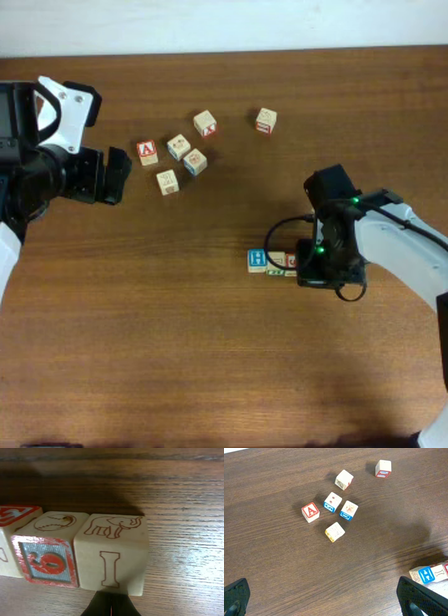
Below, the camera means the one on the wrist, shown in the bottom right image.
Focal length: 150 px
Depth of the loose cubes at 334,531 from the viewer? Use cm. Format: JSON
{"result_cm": 33.2}

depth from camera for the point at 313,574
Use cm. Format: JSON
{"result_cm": 33.0}

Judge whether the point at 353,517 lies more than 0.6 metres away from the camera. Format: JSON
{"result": false}

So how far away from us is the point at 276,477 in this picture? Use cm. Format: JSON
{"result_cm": 38.0}

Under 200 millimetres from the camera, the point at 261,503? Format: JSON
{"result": false}

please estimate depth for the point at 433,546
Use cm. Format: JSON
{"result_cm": 39.2}

